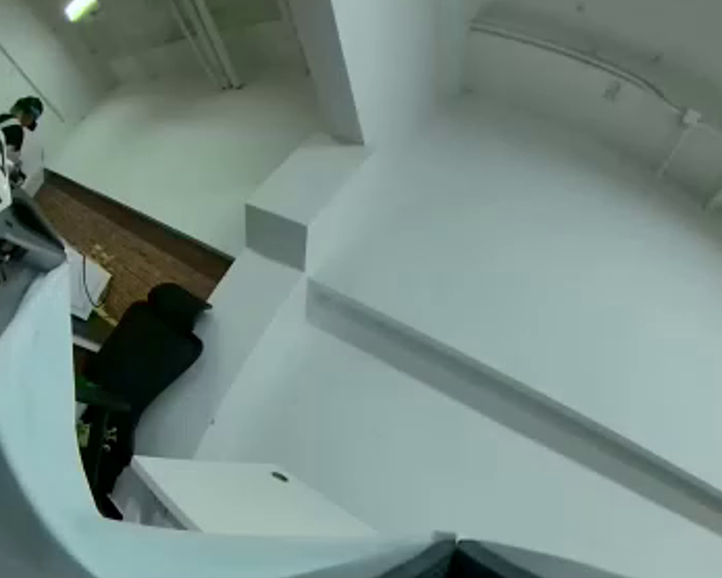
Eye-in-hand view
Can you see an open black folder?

no

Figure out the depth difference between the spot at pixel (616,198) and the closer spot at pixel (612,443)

430 millimetres.

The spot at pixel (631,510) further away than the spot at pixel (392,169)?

no

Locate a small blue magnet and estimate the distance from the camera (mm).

The camera can't see the small blue magnet from here.

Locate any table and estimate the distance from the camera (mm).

(223,493), 683 millimetres

